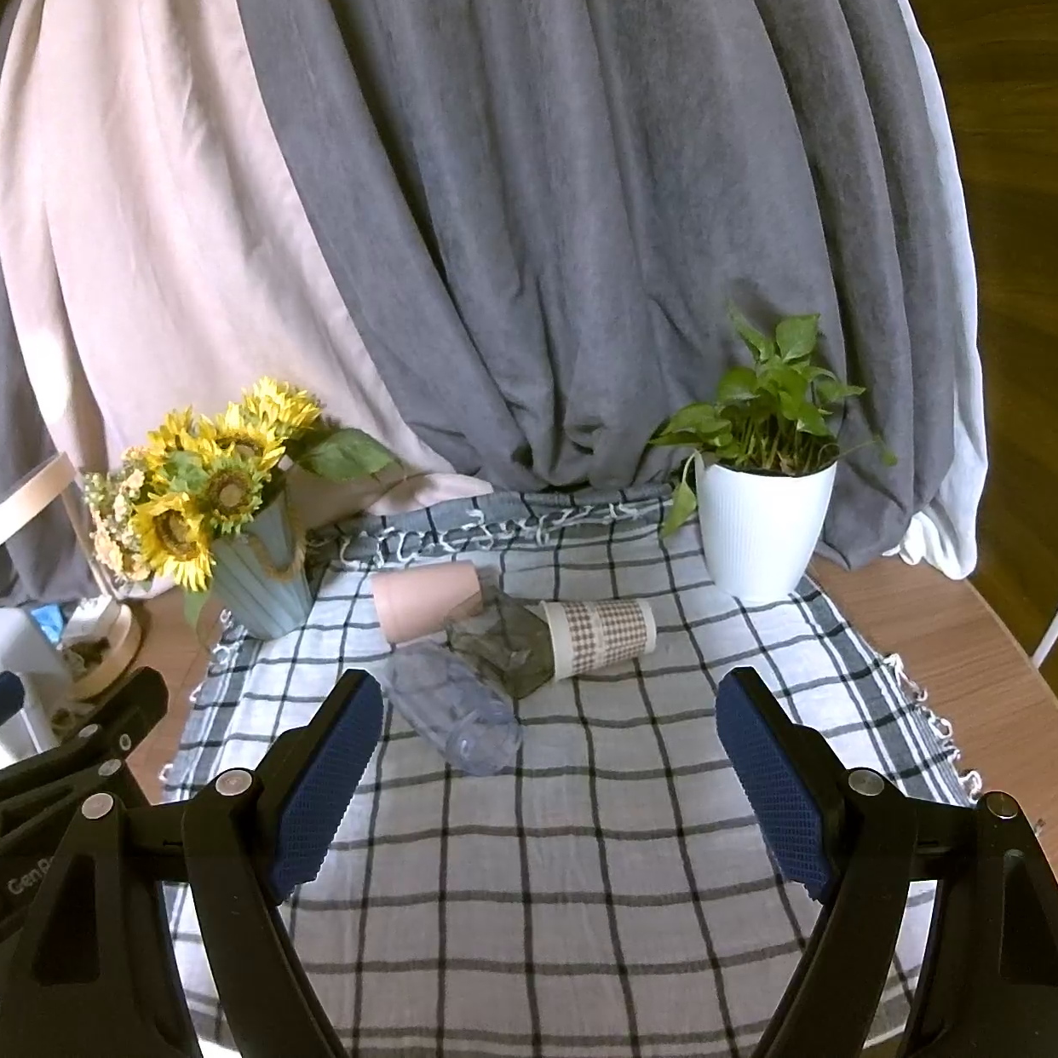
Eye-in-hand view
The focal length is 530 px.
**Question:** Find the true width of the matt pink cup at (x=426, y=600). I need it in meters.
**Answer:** 0.069 meters

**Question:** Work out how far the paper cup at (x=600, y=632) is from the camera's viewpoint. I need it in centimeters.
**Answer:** 44.1 centimeters

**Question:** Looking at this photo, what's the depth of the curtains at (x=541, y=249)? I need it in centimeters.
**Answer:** 49.3 centimeters

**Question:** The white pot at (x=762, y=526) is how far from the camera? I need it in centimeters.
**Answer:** 44.9 centimeters

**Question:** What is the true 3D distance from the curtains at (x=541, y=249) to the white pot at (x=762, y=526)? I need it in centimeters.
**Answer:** 35.8 centimeters

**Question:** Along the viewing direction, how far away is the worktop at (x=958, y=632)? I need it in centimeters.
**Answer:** 41.8 centimeters

